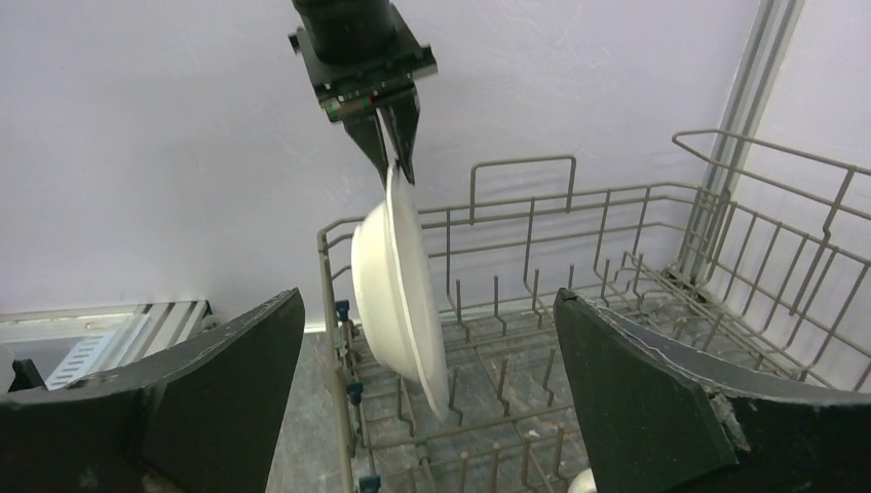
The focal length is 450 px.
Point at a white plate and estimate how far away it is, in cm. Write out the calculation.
Location: (398, 310)
Edge pixels: (356, 305), (431, 291)
Size in the image = √((431 - 356)² + (305 - 291)²) = 76 px
Actual size ≈ 5.2 cm
Distance from the camera = focal length × actual size / size in the image = 450 × 5.2 / 76 = 30.8 cm
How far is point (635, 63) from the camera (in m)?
0.537
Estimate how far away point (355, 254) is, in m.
0.306
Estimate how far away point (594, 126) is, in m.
0.569
